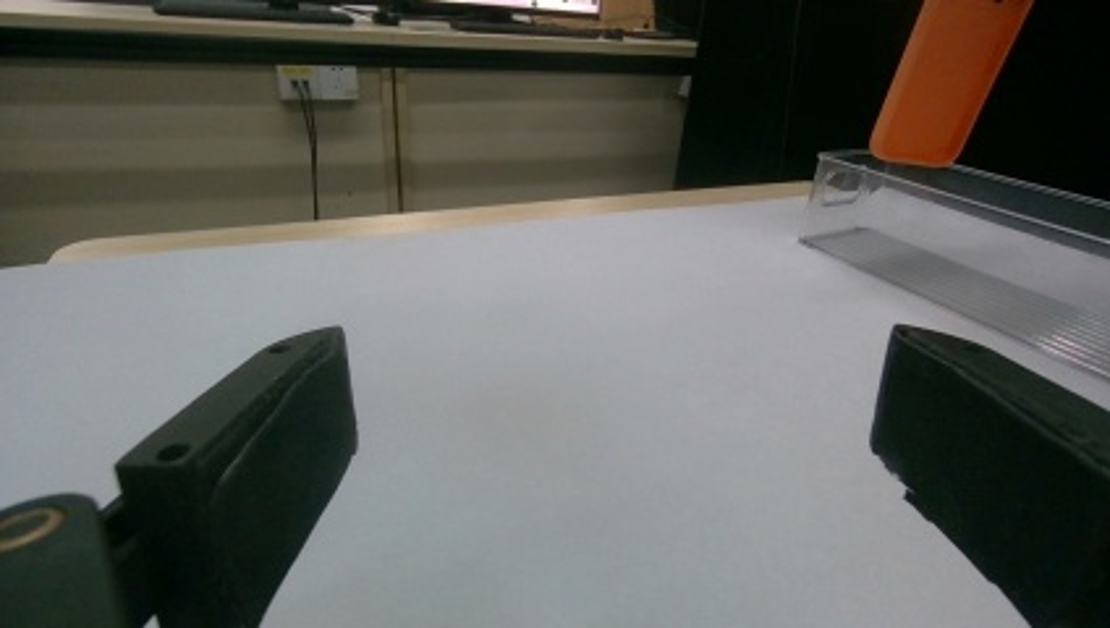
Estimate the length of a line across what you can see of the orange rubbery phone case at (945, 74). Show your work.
Physical span ≈ 6.1 cm
Endpoints: (903, 56), (987, 93)
Span in pixels = sqrt((987 - 903)^2 + (93 - 56)^2) = 92 px
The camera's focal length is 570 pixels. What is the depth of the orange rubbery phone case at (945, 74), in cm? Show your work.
Depth = focal length * physical span / span in pixels = 570 * 6.1 / 92 = 37.8 cm
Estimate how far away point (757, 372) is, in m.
0.295
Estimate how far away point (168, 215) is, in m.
1.270
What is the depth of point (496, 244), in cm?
41.9
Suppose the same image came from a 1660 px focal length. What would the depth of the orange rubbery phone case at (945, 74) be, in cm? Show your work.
Depth = focal length * physical span / span in pixels = 1660 * 6.1 / 92 = 110.1 cm
